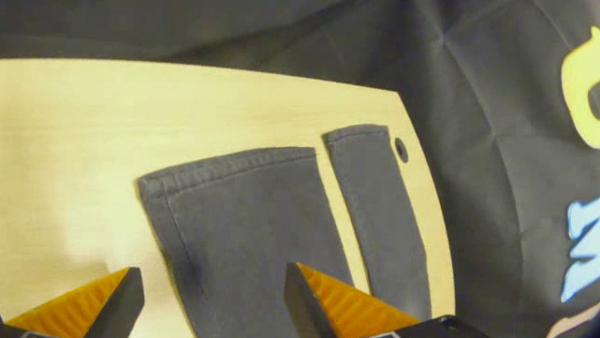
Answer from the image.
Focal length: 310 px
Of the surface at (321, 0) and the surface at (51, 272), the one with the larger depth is the surface at (321, 0).
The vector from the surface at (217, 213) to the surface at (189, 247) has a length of 2 inches.
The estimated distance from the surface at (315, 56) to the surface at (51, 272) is 52 inches.
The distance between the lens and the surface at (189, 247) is 9 inches.
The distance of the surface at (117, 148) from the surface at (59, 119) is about 2 inches.
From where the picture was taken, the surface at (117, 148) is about 8 inches away.
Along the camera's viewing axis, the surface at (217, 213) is 10 inches out.
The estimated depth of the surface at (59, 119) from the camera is 7 inches.
